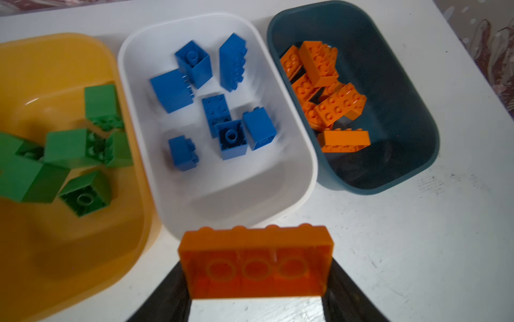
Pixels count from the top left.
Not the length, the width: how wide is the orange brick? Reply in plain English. My estimate is 31 mm.
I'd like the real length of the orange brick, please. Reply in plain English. close to 65 mm
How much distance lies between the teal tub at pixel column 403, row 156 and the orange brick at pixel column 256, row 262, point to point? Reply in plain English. 273 mm
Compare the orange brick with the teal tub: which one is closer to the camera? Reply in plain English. Pretty sure it's the orange brick.
